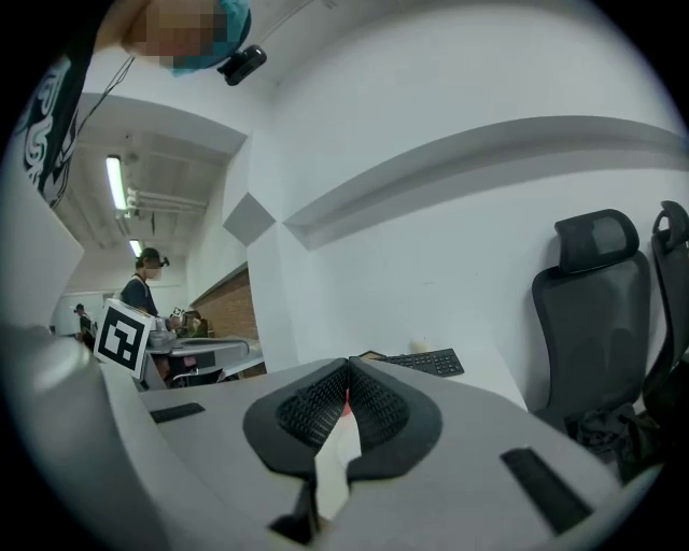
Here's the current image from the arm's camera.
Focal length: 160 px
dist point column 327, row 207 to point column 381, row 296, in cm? 49.6 centimetres
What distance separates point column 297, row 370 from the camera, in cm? 8.7 centimetres
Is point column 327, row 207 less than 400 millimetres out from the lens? no
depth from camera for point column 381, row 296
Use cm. 69.9 centimetres
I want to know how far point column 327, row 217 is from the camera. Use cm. 84.7 centimetres
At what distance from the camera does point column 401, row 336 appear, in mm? 654 millimetres
